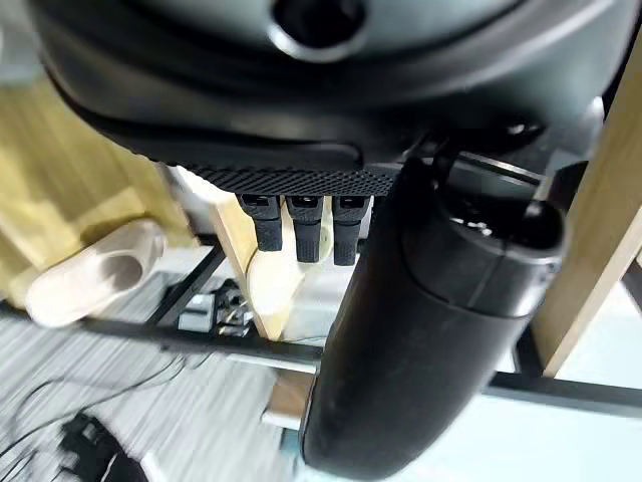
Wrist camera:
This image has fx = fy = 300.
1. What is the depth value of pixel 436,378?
6.1 centimeters.
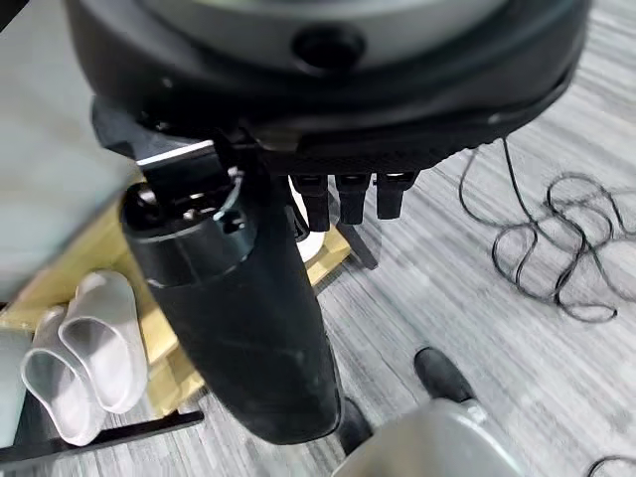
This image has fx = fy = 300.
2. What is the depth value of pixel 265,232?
6.2 centimeters.
